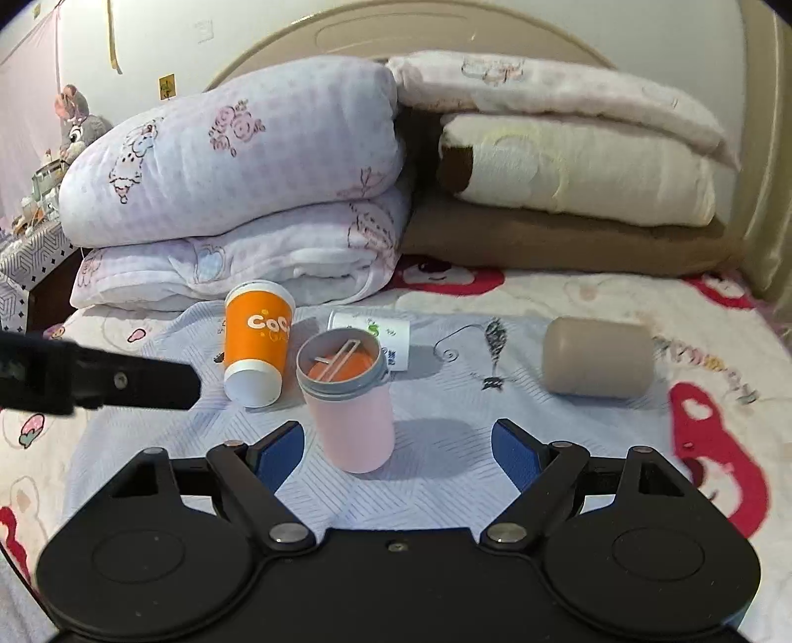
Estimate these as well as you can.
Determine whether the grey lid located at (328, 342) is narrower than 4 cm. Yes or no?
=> No
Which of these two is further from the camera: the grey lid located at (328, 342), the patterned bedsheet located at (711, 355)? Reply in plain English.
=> Between the grey lid located at (328, 342) and the patterned bedsheet located at (711, 355), the more distant from the lens is the patterned bedsheet.
